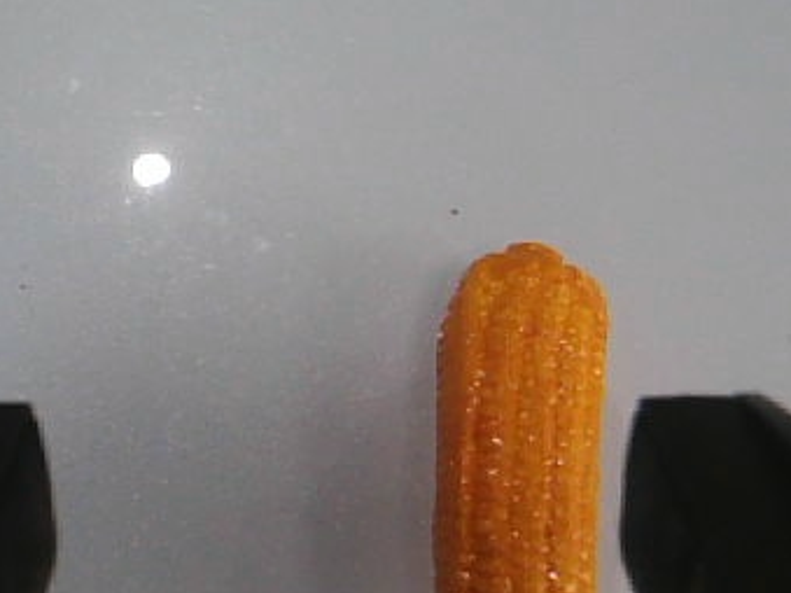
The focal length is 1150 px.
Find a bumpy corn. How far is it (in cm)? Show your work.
Pixel: (521, 349)
Edges: (437, 499), (596, 506)
Span in the image = √((596 - 437)² + (506 - 499)²) = 159 px
Actual span ≈ 3.9 cm
Depth = focal length · actual span / span in the image = 1150 · 3.9 / 159 = 28.2 cm
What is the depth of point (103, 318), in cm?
36.2
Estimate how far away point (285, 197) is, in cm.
38.4
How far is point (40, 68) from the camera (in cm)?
41.2
